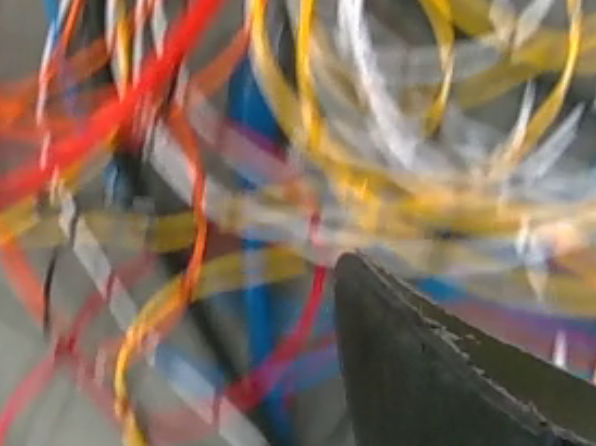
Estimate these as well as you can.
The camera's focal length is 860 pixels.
Let me know the depth of the spot at column 66, row 194. -> 22 cm
Guess how far the spot at column 33, row 146 is from the lens. -> 22 cm
What's the depth of the spot at column 109, row 360 in this frame? -> 22 cm
What is the depth value of the spot at column 201, row 144? -> 21 cm
